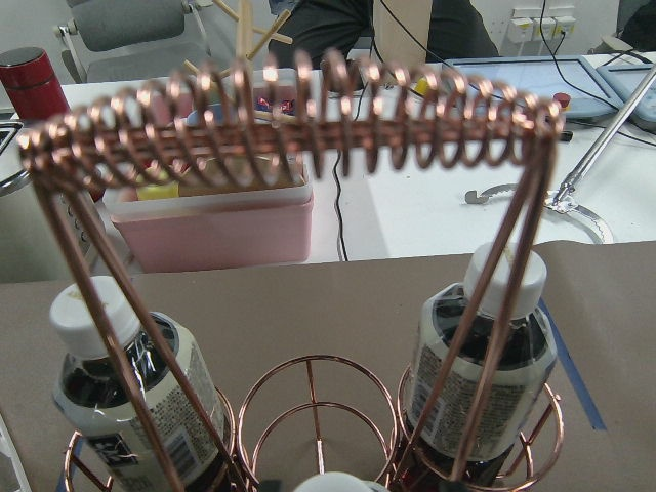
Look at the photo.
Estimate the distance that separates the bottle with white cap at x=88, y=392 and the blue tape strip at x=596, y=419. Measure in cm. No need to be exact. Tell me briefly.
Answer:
roughly 36 centimeters
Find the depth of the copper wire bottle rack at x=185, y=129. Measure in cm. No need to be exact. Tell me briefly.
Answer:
Close to 8 centimeters.
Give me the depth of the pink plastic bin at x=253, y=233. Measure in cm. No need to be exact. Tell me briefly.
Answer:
59 centimeters, roughly.
